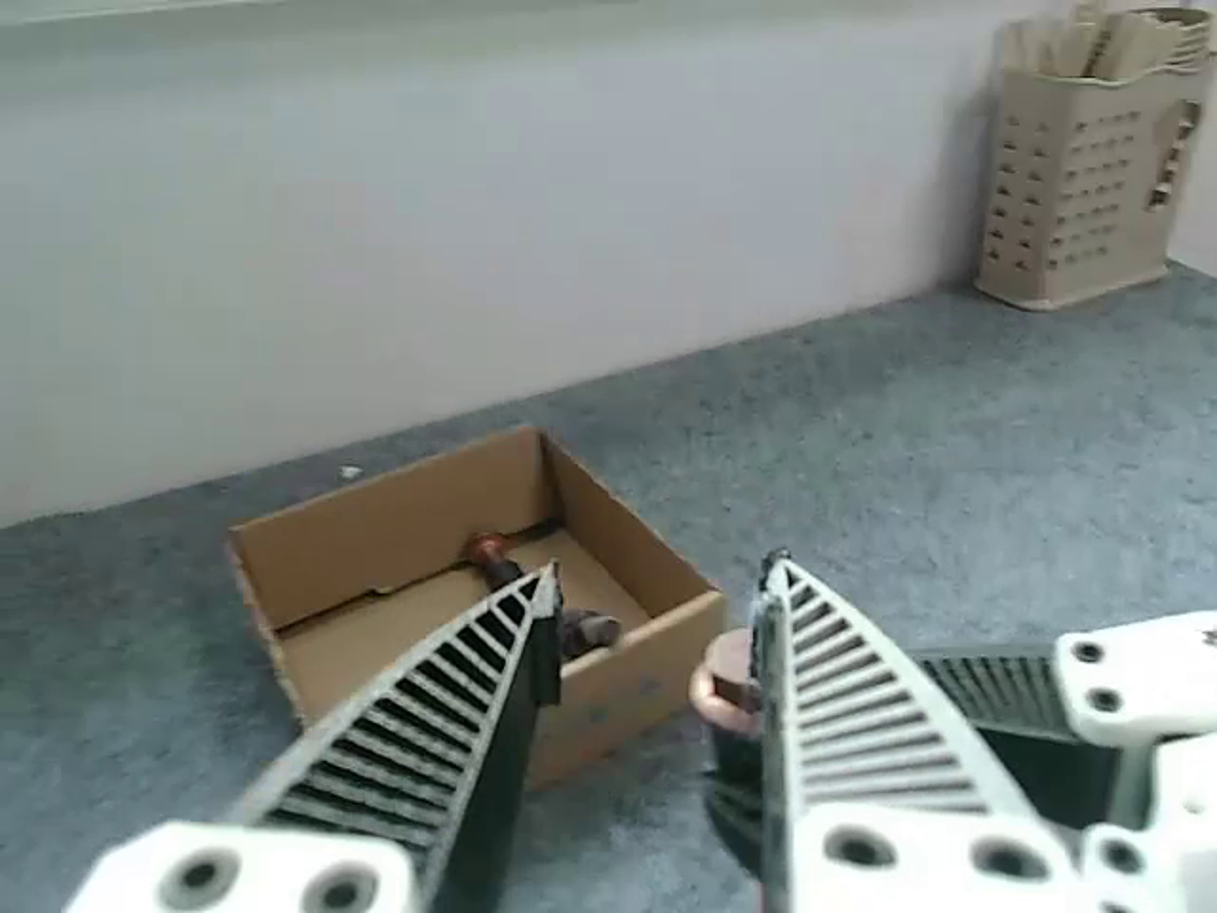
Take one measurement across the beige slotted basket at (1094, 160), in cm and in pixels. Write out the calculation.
Real span ~ 14.4 cm
Opposite edges: (993, 158), (1184, 182)
Span in the image = sqrt((1184 - 993)**2 + (182 - 158)**2) = 193 px
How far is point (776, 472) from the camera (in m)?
0.476
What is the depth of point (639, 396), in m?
0.557
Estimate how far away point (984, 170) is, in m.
0.647
